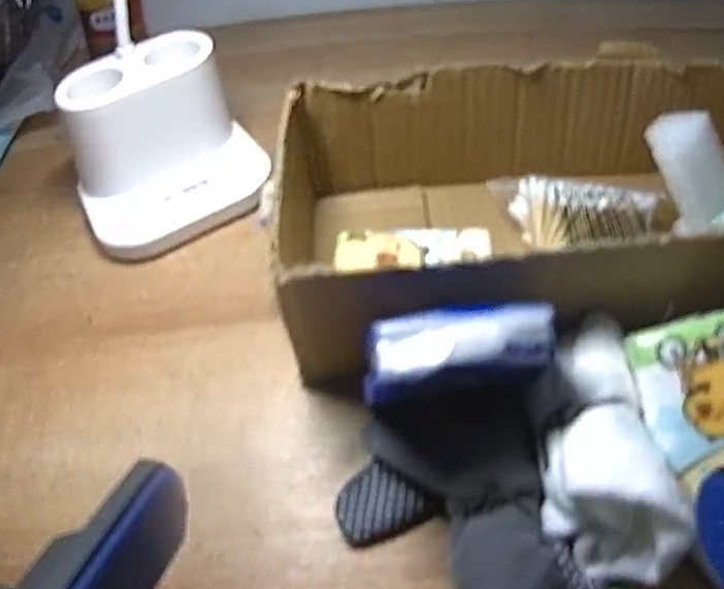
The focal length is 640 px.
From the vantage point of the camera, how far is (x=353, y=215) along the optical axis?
0.312m

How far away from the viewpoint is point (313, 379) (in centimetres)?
25.5

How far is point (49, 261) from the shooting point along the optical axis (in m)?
0.321

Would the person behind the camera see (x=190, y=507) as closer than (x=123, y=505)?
No

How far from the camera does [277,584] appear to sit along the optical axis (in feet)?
0.655

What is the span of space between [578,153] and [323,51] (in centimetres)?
23.8

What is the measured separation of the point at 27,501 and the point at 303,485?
117 millimetres

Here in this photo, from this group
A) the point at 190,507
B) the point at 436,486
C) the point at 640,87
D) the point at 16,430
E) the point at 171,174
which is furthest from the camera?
the point at 171,174

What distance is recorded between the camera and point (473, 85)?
0.283 m

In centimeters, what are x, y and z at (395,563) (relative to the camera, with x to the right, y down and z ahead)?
(1.0, 9.1, 20.1)

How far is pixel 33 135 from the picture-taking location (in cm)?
41.6

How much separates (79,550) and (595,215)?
0.770ft

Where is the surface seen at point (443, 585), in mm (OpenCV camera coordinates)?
(25, 96, 194)

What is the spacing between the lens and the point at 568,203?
0.263 metres

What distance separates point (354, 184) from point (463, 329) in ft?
0.518

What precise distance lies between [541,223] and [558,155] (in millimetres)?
63

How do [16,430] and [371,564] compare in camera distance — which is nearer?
[371,564]

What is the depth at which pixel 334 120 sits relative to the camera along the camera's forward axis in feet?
0.957

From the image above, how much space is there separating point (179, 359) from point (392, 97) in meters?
0.152

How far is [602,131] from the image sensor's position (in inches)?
11.78

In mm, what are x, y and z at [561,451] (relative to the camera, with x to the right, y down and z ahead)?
(59, 47, 179)

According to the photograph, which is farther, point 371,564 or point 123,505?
point 371,564

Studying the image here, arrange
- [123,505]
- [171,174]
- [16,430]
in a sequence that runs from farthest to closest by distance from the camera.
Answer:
[171,174] → [16,430] → [123,505]
